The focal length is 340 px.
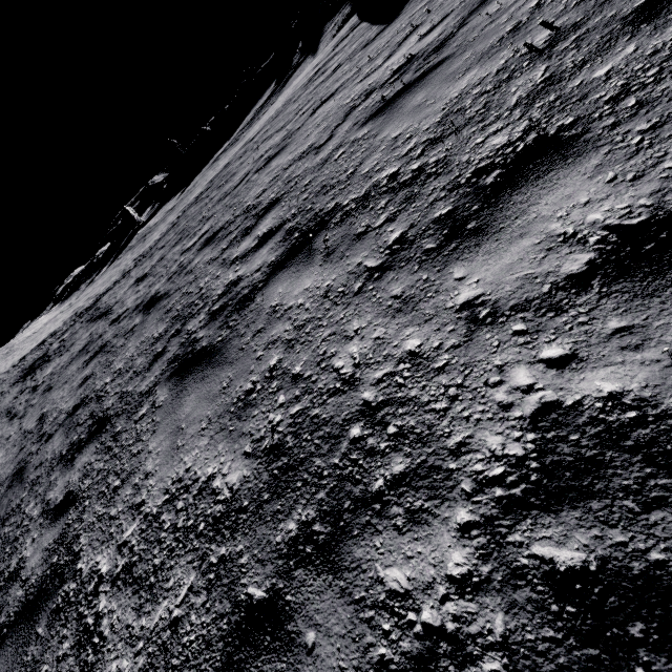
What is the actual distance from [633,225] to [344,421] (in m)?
1.54

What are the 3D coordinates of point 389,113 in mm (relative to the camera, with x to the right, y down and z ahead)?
(651, -2726, 4125)

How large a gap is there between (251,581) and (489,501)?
1.23 metres

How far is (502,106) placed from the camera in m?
2.54

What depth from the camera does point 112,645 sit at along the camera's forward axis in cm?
206

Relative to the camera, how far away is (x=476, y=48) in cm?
349

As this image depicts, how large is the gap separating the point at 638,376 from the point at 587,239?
0.68 meters

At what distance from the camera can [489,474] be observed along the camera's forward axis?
3.96ft

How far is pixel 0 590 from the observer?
153 inches

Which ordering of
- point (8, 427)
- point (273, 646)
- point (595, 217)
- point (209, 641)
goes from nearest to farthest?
point (273, 646)
point (595, 217)
point (209, 641)
point (8, 427)

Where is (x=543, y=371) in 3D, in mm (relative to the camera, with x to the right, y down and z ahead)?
(793, 134, 1284)

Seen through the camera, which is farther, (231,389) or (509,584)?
(231,389)

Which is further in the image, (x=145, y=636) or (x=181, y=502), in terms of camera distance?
(x=181, y=502)

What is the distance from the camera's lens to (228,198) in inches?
334

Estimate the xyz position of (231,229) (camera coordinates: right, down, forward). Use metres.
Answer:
(-1.94, -1.98, 6.24)

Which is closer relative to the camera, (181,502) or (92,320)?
(181,502)

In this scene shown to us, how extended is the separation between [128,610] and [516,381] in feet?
8.84

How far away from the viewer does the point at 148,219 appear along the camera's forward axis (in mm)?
38969

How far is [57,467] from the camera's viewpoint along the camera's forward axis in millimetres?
5062

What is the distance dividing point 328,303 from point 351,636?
75.1 inches

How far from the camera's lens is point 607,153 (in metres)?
1.66

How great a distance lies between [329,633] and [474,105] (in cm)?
364

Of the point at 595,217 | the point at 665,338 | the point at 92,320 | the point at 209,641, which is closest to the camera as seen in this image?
the point at 665,338
